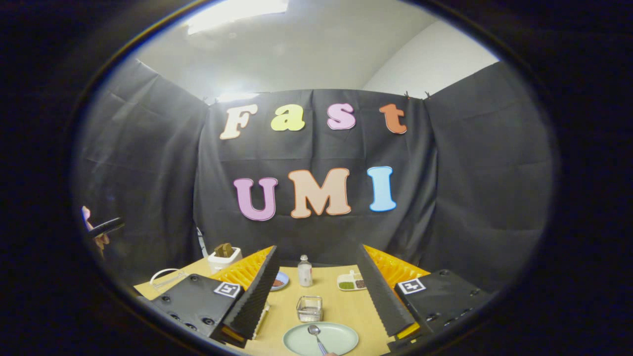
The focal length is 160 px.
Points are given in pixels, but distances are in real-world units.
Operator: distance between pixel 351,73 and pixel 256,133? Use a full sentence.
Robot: The distance of pixel 351,73 from pixel 256,133 is about 78.0 in.
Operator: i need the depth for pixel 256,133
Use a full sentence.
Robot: Looking through the camera, pixel 256,133 is about 40.3 in away.
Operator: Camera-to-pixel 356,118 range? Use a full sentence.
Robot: The camera is separated from pixel 356,118 by 39.9 in.
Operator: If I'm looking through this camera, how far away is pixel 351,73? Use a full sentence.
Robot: In camera coordinates, pixel 351,73 has a depth of 73.6 in.
